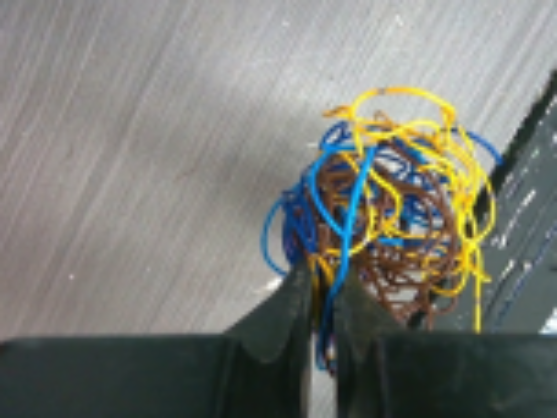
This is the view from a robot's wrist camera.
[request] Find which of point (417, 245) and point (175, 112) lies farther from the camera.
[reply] Point (175, 112)
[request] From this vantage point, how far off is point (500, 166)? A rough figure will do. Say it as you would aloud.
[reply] Two hundred eighty-four millimetres
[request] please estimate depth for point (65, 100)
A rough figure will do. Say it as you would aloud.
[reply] Two hundred forty-nine millimetres
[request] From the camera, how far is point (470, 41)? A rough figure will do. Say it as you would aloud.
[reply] Two hundred sixty-one millimetres
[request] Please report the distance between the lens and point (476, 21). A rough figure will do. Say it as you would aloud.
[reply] Two hundred fifty-nine millimetres
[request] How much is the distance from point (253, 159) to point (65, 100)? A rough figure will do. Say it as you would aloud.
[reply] One hundred ten millimetres
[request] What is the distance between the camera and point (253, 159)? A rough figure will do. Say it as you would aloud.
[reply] Two hundred sixty-five millimetres
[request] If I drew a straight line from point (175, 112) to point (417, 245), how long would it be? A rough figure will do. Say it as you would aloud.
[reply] One hundred sixty-nine millimetres
